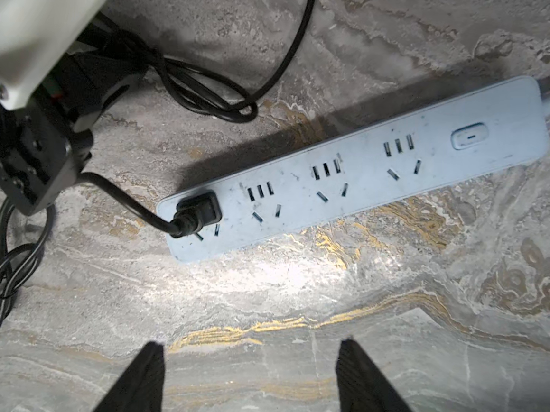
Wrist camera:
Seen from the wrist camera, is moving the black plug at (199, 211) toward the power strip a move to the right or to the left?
Right
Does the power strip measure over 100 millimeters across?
No
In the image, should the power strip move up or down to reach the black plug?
Down
